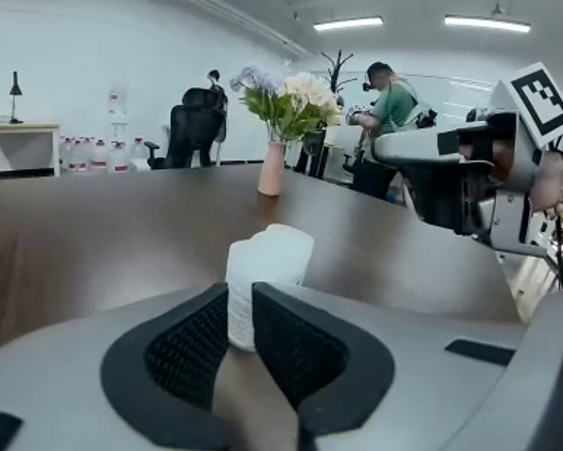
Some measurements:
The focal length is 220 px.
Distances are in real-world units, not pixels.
spatial distance pixel (92, 44) to pixel (422, 45) - 5.33 meters.
Euclidean pixel (413, 295)–pixel (92, 205) - 0.50 meters.
depth order pixel (413, 295) vs pixel (92, 44) - farther - Pixel (92, 44).
true distance pixel (218, 37) to pixel (57, 79) - 2.56 meters.
viewer distance to pixel (422, 45) - 2.99 meters.
